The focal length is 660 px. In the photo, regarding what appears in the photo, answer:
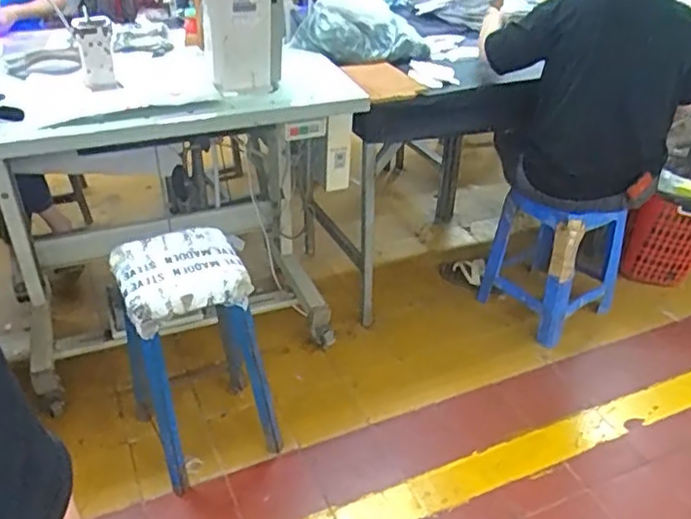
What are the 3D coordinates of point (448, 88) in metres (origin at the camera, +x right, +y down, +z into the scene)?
(0.276, -0.461, 1.781)

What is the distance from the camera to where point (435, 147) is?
257.2cm

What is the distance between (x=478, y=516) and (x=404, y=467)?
21.3 centimetres

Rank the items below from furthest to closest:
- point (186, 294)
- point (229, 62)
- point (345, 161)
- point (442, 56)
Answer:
1. point (442, 56)
2. point (345, 161)
3. point (229, 62)
4. point (186, 294)

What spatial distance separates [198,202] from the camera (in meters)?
2.241

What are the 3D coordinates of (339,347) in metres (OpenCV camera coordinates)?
(-0.020, 0.270, 2.042)

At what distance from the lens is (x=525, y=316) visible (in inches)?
80.55

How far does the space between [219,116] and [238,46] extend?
0.164m

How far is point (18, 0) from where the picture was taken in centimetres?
203.6

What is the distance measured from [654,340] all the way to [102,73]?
1738 millimetres

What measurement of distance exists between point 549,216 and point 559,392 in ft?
1.654

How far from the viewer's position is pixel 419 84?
1.775 metres

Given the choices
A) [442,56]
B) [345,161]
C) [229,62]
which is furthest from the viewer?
[442,56]

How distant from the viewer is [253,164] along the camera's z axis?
7.822ft

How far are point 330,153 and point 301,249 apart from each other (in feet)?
2.039

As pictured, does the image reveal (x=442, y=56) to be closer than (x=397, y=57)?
No

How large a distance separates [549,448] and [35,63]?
1585mm

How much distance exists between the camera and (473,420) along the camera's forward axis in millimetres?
1779

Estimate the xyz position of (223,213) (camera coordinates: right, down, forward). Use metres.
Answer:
(-0.394, -0.148, 2.133)

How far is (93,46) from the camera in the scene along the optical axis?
4.814 feet

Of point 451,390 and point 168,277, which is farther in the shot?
point 451,390

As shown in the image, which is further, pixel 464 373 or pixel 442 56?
pixel 442 56

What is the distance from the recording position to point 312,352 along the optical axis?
198.9 cm
